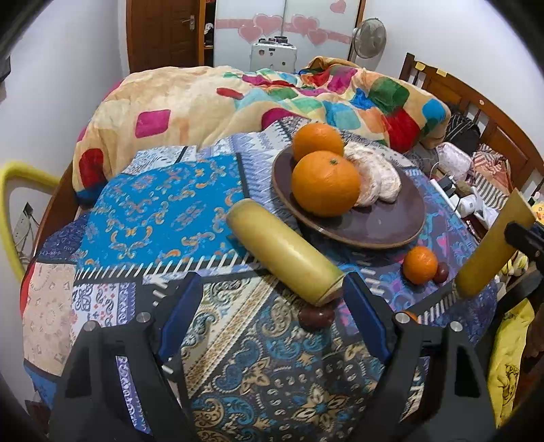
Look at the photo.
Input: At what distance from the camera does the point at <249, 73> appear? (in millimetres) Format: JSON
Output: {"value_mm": 825}
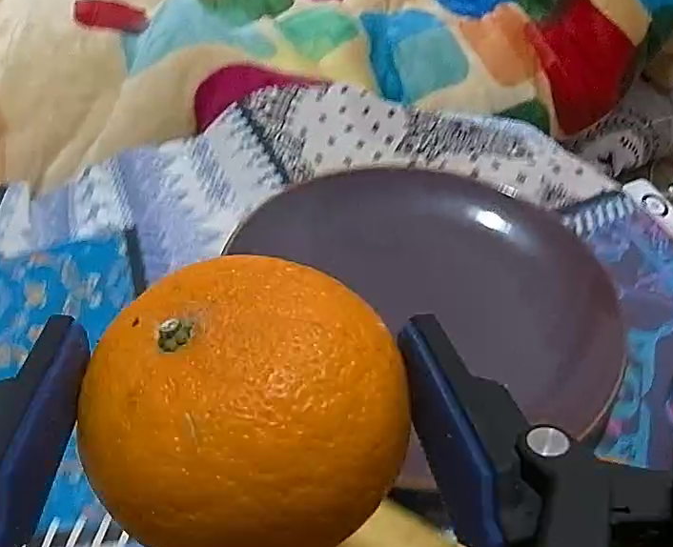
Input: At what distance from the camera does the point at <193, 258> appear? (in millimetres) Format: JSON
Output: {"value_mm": 293}
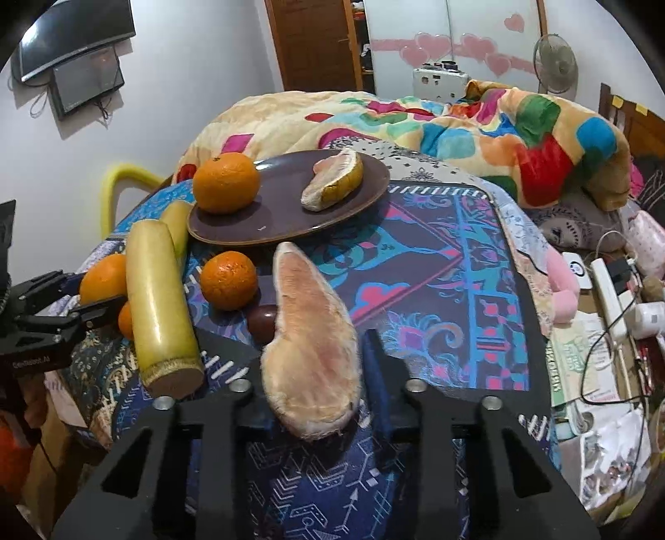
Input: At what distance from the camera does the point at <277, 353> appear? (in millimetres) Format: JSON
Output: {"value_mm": 87}
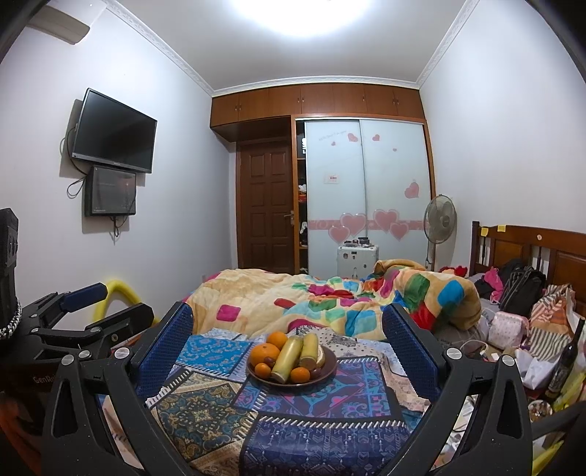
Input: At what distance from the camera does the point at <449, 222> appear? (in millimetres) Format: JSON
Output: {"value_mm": 1594}
